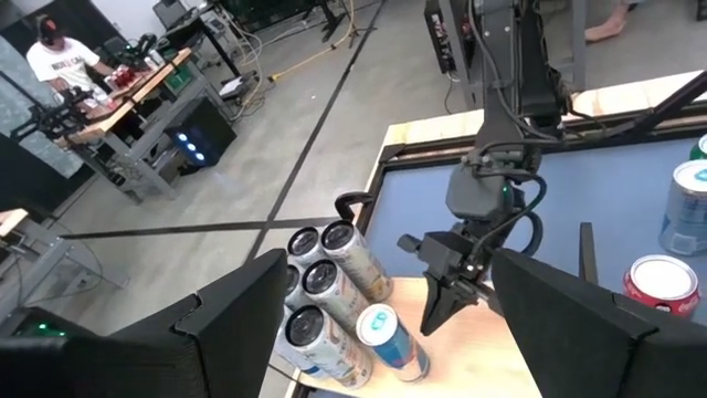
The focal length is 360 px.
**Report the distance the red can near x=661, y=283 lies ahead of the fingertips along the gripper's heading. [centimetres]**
22.6 cm in the pointing direction.

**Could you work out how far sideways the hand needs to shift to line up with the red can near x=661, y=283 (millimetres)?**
311 mm to the right, approximately.

